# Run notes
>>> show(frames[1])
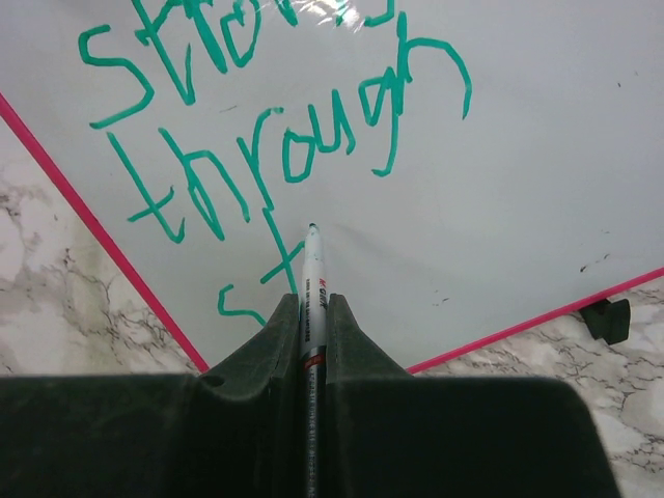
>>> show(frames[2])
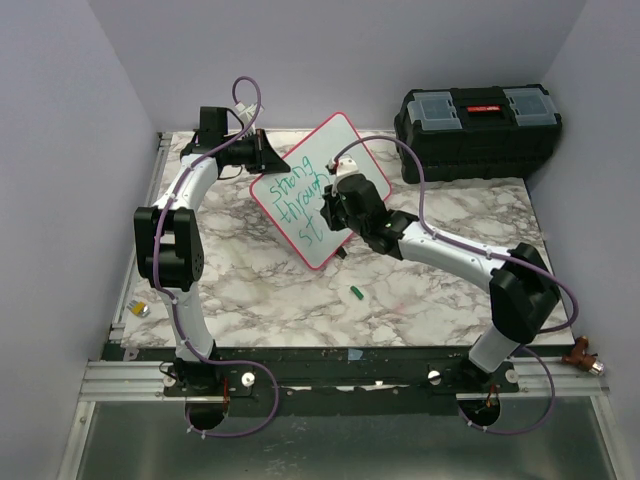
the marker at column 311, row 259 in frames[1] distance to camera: 16.1cm
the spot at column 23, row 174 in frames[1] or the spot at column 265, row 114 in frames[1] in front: the spot at column 265, row 114 in frames[1]
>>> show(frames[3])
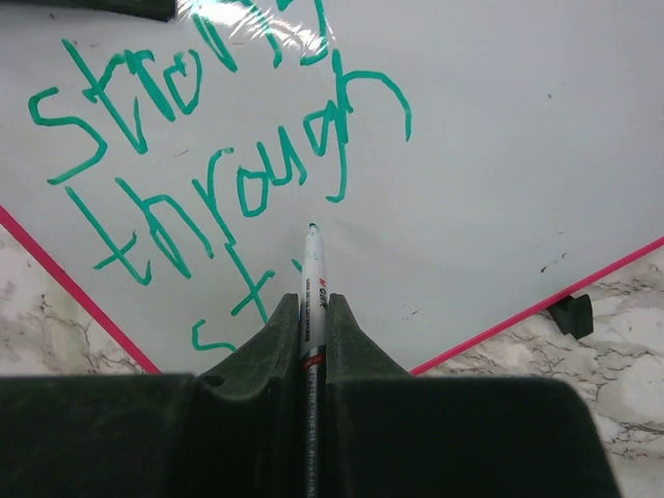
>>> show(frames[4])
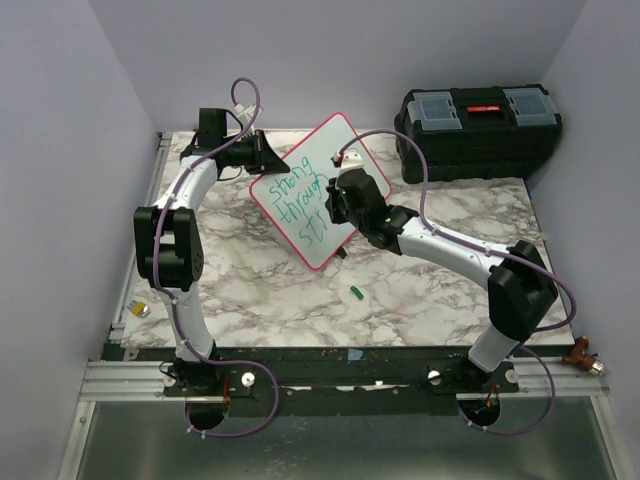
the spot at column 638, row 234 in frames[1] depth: 24.0cm
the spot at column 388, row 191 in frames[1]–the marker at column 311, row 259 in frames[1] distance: 6.9cm
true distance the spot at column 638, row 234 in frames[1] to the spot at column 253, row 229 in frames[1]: 22.5cm
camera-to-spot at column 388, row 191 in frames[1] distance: 20.8cm
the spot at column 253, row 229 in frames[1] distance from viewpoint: 20.9cm
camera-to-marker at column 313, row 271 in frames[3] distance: 15.4cm
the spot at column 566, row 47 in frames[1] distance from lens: 18.7cm
